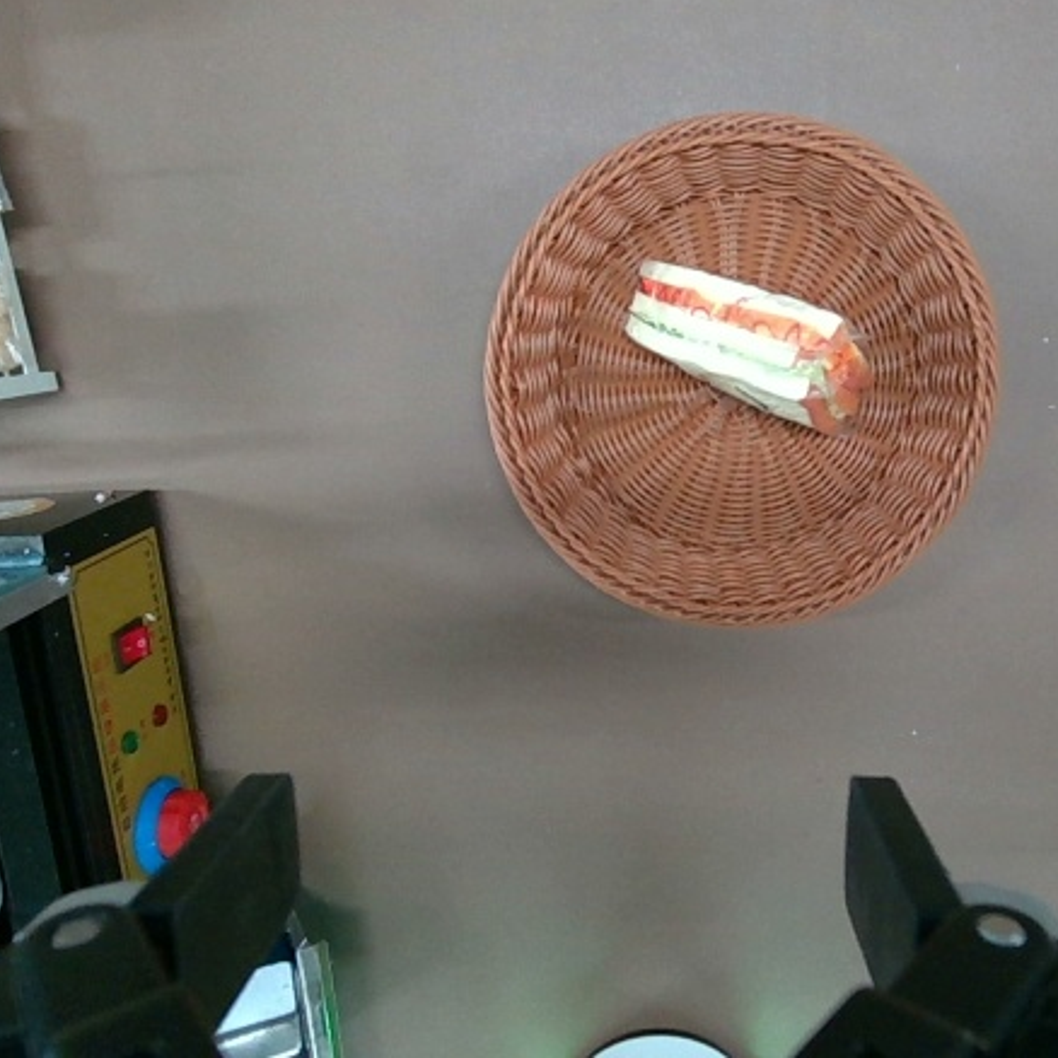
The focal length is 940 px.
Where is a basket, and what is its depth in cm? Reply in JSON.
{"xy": [595, 479], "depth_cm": 58.6}
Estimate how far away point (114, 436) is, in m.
0.60
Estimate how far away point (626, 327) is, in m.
0.57
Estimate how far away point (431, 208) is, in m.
0.57
